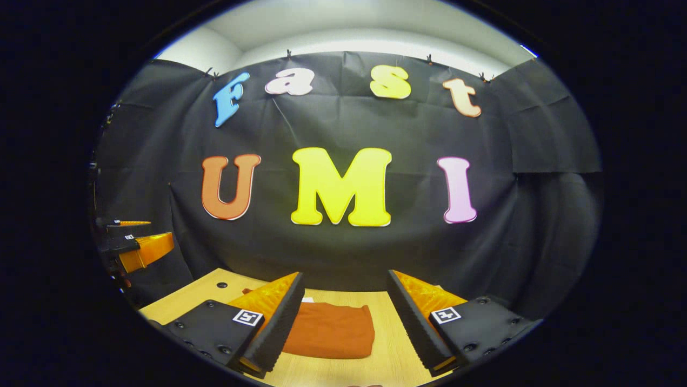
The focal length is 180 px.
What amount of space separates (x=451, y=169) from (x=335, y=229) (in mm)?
505

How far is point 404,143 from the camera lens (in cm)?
58.7

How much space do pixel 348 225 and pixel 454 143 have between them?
572 mm

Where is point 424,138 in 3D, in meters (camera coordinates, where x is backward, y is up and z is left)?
(-0.587, 0.244, -0.310)

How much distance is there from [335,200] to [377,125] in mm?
346

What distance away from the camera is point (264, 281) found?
61.9 centimetres

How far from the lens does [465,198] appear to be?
56.7 cm

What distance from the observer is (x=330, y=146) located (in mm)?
592

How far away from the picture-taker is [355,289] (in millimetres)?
603

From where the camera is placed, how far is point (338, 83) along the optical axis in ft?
1.97

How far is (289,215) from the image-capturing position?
0.58 metres

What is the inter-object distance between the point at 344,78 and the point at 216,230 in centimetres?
91.7

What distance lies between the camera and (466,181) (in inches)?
22.46

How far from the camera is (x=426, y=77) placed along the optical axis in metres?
0.60

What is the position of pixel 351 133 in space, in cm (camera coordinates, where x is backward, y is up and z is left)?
(-59.0, 24.5, -2.7)

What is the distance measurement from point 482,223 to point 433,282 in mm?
366

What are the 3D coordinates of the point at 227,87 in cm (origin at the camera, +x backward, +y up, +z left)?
(-55.3, 60.8, 58.1)

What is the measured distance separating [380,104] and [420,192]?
0.42 meters
